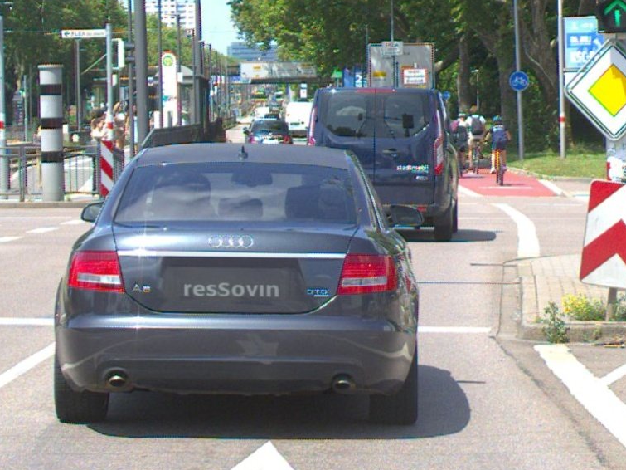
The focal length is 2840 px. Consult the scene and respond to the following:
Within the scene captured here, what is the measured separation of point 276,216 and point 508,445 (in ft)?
5.35

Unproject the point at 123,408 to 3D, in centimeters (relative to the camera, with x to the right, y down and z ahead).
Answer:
(-96, 87, 1435)

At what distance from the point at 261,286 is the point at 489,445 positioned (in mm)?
1391

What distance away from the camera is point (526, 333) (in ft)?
69.3

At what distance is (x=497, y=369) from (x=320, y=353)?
5133mm

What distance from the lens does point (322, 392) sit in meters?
13.3

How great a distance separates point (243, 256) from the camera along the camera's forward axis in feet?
43.7

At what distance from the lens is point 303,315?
13.3 m

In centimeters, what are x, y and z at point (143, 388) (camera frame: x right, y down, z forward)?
(-80, 71, 1336)

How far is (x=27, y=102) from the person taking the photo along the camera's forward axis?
5435 cm

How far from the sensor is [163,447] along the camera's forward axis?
13.5m

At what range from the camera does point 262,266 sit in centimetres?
1321

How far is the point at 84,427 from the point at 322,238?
1639 mm

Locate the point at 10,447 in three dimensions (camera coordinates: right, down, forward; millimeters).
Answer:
(-1415, 988, 13347)

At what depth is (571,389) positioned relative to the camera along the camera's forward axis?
1662cm

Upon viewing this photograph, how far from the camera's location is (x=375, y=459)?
1303cm
